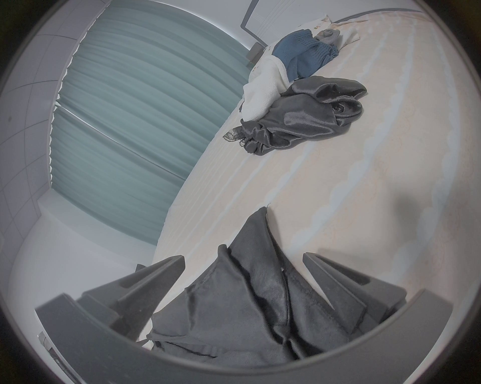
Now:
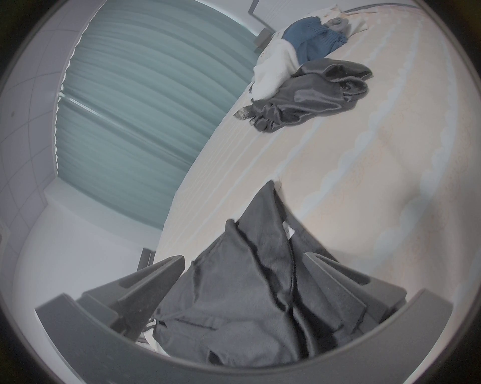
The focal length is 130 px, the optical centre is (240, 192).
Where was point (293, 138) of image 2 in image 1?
[283, 164]
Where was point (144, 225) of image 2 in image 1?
[138, 241]
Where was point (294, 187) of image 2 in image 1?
[284, 221]
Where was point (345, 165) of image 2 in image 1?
[337, 200]
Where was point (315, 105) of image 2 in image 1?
[305, 129]
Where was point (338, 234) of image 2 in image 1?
hidden
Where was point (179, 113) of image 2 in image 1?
[173, 128]
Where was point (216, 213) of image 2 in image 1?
[207, 238]
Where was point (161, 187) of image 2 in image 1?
[154, 202]
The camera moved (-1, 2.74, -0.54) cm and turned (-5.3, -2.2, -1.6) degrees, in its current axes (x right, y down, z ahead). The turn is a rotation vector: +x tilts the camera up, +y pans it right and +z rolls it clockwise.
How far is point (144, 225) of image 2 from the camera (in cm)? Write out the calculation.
Same point in image 1: (138, 241)
Lens distortion: too large to triangulate
Depth by eye ≈ 209.7 cm
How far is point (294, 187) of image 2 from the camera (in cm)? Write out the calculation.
Same point in image 1: (284, 221)
Lens distortion: small
Without the rotation = (284, 221) rotated by (5.3, 2.2, 1.6) degrees = (288, 210)
Disparity in y = 210 - 187 = 23 px
Pixels from centre = 210 - 192 = 18 px
Depth = (focal length · move down - pixels from centre · move ahead) / disparity = (130 · 2.74 - 18 · (-0.54)) / 23 = (356.2 - (-9.72)) / 23 = 365.92 / 23 = 15.9 cm
